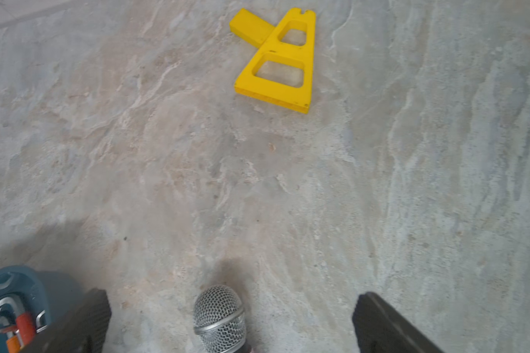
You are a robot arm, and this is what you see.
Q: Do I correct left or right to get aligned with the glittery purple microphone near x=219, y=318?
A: left
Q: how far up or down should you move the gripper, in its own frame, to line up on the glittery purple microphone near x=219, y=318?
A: down by 5.4 inches
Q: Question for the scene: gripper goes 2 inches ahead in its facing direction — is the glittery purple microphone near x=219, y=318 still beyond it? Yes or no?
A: yes
